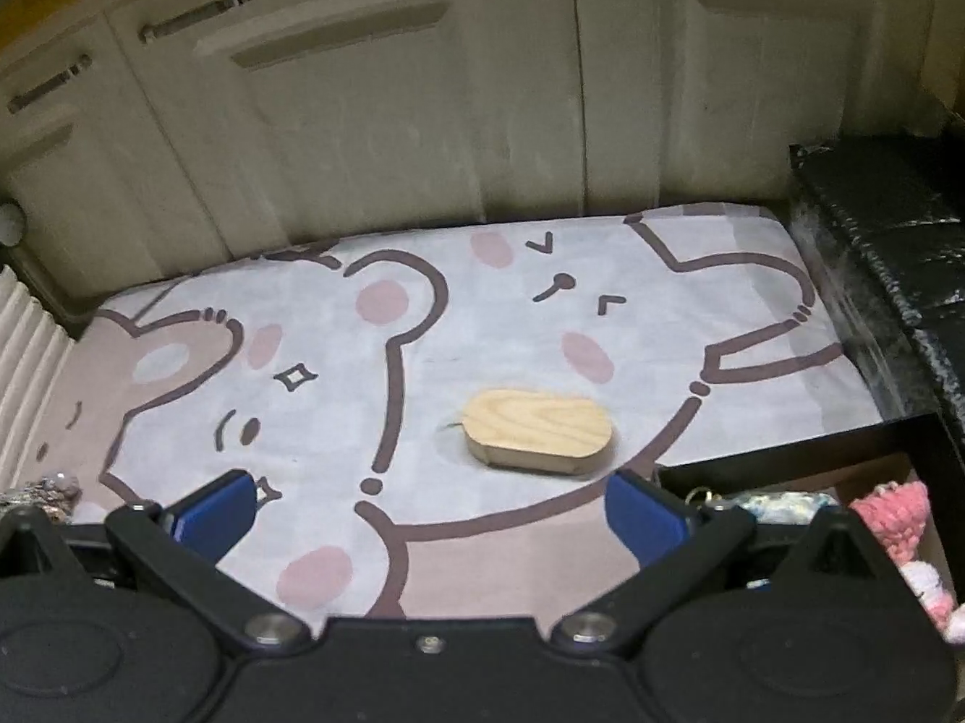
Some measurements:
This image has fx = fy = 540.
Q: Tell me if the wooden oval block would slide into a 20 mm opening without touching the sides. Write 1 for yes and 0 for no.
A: 0
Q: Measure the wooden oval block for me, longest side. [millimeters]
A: 92 mm.
